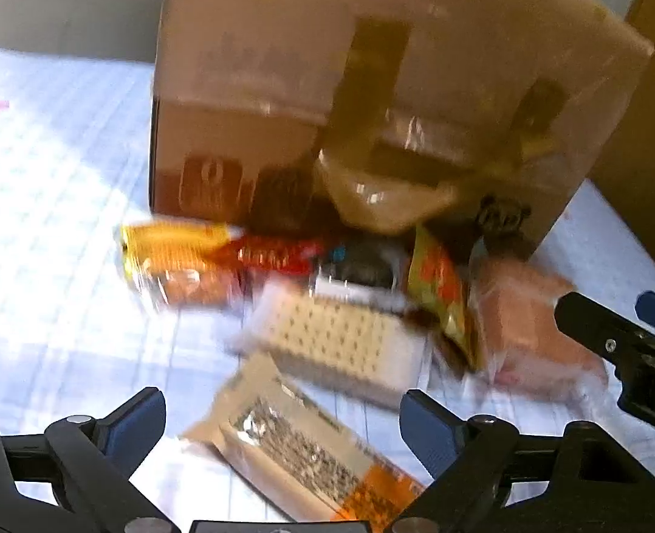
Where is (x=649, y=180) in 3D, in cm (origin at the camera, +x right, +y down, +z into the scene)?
(50.7, -13.8, 56.6)

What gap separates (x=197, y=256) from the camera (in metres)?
0.234

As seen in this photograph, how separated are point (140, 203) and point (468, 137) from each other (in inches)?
7.62

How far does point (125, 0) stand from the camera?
2.897ft

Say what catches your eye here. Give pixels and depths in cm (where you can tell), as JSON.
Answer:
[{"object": "cracker pack", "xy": [339, 345], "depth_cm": 21.0}, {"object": "tan bar wrapper", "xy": [302, 460]}]

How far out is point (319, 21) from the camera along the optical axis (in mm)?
180

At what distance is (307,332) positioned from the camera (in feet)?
0.691

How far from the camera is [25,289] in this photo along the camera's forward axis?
0.192 metres

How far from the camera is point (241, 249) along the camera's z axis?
24.8 centimetres

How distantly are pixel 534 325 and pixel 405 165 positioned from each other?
111mm

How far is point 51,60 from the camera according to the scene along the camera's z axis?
374 mm

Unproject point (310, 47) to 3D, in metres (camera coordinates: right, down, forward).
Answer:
(-0.006, -0.099, 0.189)

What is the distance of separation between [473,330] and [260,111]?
0.161 m

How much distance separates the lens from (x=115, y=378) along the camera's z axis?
0.583 ft

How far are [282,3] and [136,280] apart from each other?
0.153 metres

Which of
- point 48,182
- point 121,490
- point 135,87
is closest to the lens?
point 121,490

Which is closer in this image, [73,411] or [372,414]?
[73,411]

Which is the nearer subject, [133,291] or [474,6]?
[474,6]
